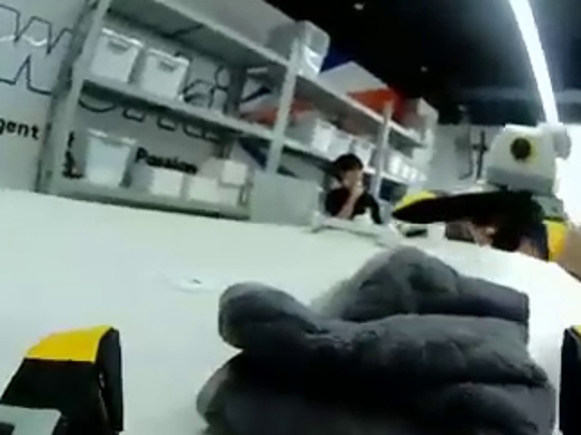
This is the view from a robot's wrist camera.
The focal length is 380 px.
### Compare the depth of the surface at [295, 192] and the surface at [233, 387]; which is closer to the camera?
the surface at [233, 387]

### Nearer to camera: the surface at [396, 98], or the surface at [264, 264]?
the surface at [264, 264]

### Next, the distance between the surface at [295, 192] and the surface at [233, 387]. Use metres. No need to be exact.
2.4 m

